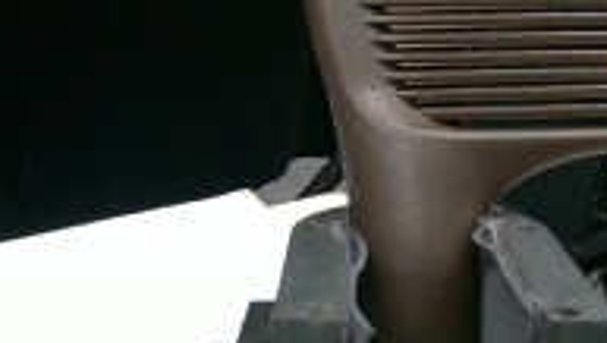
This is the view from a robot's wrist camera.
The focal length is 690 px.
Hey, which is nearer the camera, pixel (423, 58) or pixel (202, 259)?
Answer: pixel (423, 58)
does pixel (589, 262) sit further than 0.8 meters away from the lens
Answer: yep
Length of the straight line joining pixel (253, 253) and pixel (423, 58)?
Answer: about 0.36 meters
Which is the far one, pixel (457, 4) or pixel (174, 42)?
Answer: pixel (174, 42)
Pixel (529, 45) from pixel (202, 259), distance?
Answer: about 0.36 meters
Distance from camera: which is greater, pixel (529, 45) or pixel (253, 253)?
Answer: pixel (253, 253)
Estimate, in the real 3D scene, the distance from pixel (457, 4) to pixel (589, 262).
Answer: about 1.62 meters
